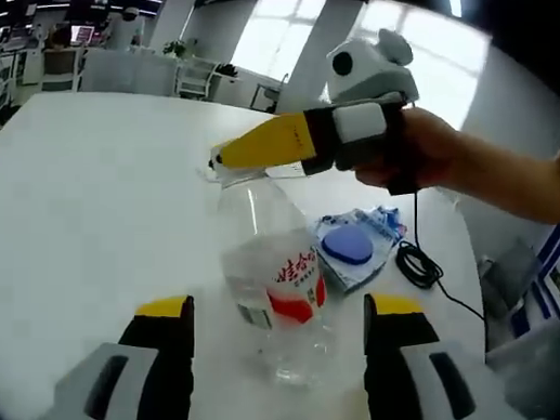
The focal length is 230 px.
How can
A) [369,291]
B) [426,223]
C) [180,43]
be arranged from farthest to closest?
[180,43] > [426,223] > [369,291]

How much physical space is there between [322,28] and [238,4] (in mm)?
2584

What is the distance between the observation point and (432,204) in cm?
101.8

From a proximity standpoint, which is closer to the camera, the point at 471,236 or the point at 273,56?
the point at 471,236

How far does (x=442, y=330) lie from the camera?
9.93 inches

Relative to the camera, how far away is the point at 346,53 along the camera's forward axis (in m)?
0.156

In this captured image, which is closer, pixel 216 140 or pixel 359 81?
pixel 359 81

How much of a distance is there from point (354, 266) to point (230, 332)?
7.94 inches

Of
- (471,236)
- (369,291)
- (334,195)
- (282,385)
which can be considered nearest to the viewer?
(282,385)

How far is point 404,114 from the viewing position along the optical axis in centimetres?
14.8

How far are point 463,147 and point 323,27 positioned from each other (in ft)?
11.149

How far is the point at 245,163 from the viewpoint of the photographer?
11.0 cm

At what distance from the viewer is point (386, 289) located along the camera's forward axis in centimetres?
29.8

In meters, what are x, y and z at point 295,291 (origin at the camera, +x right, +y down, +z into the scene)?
(0.008, 0.043, 0.115)

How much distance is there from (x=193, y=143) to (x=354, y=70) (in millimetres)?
387

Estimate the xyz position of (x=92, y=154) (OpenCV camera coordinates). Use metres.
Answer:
(-0.308, -0.086, 0.272)

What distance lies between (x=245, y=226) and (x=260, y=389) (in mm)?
132

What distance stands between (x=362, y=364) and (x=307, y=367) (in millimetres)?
63

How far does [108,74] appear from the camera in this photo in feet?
1.878

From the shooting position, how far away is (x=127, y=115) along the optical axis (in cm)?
44.8

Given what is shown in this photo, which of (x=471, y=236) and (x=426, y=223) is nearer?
(x=426, y=223)

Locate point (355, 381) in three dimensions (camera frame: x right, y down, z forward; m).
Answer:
(0.071, 0.163, 0.162)

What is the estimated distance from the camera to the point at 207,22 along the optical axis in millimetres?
4028
